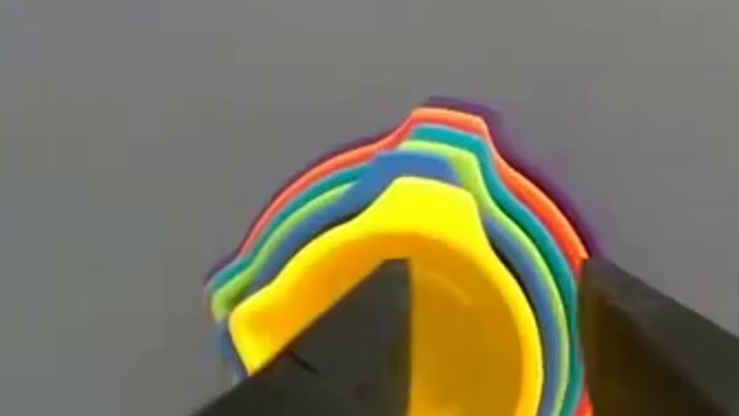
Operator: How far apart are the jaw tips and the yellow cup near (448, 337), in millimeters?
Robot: About 46 mm
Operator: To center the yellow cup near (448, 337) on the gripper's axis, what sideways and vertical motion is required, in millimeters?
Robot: Left by 9 mm, then down by 28 mm
